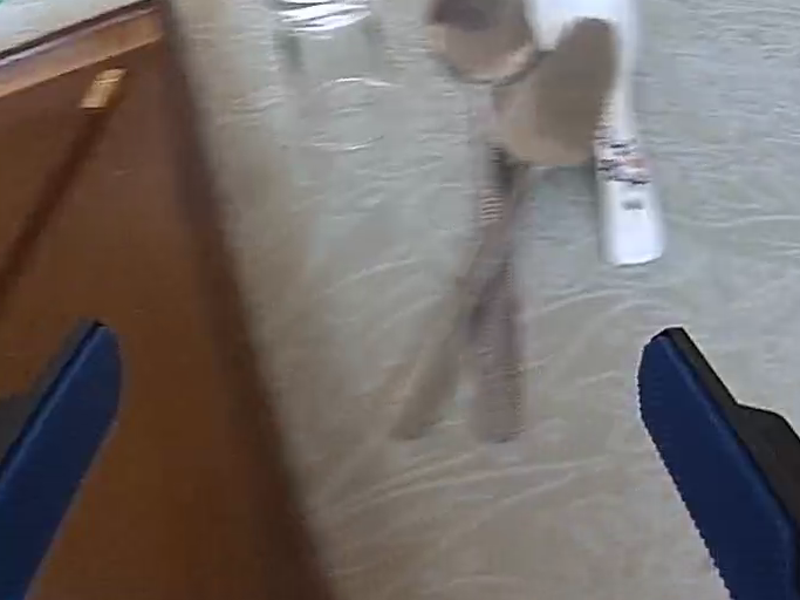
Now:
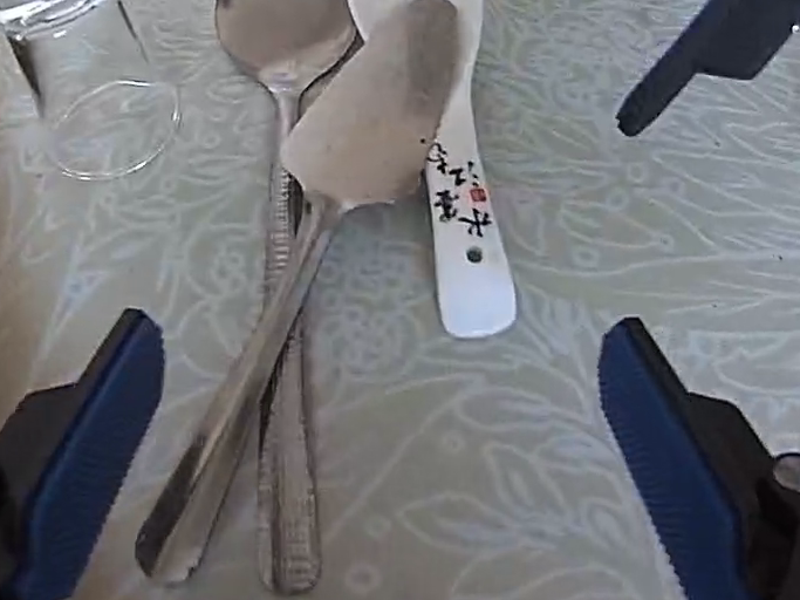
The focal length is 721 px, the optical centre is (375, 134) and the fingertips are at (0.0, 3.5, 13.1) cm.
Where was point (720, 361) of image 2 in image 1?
out of view
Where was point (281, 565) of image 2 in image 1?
[493, 421]
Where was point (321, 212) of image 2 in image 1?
[519, 174]
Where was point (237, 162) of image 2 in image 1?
[452, 139]
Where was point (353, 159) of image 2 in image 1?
[539, 137]
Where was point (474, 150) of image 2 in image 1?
[631, 132]
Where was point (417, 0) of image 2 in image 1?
[583, 21]
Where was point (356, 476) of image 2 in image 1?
[547, 360]
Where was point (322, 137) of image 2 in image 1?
[516, 121]
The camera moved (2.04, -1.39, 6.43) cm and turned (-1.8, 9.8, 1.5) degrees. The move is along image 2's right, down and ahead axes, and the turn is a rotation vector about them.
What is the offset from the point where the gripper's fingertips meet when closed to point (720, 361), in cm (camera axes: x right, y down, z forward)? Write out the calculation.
In image 1: out of view, so can't triangulate
Depth by eye ≈ 14.9 cm
Right of the camera ≈ 8.1 cm
Down from the camera ≈ 5.3 cm
From the fingertips = (right, down, depth) − fingertips = (8.1, 5.3, 14.9) − (0.0, 3.5, 13.1) = (8.1, 1.8, 1.8) cm
If I closed now, would that point be between the fingertips? no
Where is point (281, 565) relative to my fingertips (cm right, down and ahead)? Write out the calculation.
In image 1: (493, 421)
Lens distortion: too large to triangulate
Depth by eye ≈ 12.3 cm
Right of the camera ≈ -1.8 cm
Down from the camera ≈ 8.5 cm
From the fingertips = (right, down, depth) − fingertips = (-1.8, 8.5, 12.3) − (0.0, 3.5, 13.1) = (-1.8, 5.0, -0.8) cm
If I closed now, would that point be between the fingertips? no
